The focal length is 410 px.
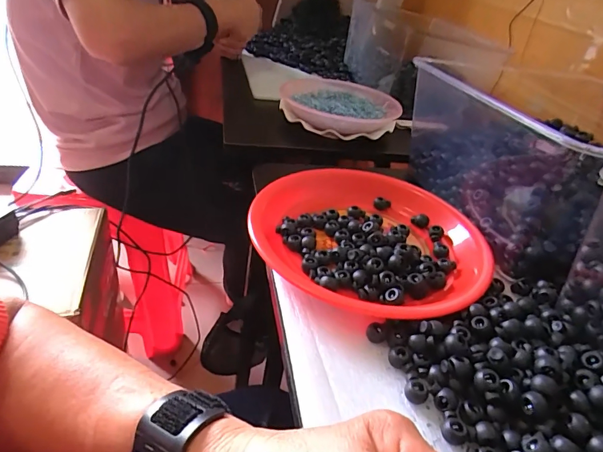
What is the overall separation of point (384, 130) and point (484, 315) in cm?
39.1

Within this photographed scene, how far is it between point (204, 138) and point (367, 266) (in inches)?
26.85

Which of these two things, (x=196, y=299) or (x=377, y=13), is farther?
(x=196, y=299)

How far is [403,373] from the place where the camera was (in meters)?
0.30

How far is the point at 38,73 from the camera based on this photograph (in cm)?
74.0

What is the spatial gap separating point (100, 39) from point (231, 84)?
1.549ft

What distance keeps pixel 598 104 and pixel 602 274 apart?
1.431 ft

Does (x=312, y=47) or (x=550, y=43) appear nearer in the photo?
(x=550, y=43)

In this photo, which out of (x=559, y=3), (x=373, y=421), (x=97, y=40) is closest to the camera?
(x=373, y=421)

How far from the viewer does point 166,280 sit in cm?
102.0

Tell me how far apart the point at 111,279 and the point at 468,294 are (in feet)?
2.54

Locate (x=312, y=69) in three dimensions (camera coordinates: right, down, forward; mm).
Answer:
(23, -345, 909)

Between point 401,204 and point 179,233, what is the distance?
610mm

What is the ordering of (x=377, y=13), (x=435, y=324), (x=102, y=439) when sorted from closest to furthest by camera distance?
(x=102, y=439)
(x=435, y=324)
(x=377, y=13)

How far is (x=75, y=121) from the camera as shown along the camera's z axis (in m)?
0.79

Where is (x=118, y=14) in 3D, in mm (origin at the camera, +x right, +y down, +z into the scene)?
(-267, -309, 604)

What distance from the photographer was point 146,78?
0.80 m

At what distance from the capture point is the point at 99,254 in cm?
86.2

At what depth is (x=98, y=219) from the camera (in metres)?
0.84

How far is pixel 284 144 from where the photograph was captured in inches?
23.46

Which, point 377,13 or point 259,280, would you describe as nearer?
point 259,280

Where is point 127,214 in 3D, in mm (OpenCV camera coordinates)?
(-375, -24, 892)

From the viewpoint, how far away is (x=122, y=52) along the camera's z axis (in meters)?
0.65
